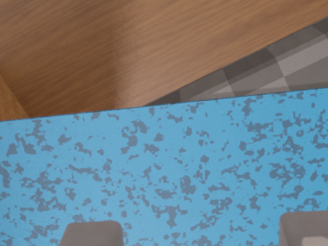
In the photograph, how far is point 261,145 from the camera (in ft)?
0.75

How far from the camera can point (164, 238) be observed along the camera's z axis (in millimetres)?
250

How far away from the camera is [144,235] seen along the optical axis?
249 millimetres

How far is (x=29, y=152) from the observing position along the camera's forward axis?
0.23 metres

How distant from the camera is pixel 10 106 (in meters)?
1.03

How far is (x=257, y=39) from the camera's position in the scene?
1018 mm

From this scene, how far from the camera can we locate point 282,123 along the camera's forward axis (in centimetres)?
22.4

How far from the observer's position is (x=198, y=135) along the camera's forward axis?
227 mm

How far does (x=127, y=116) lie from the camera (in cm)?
22.4
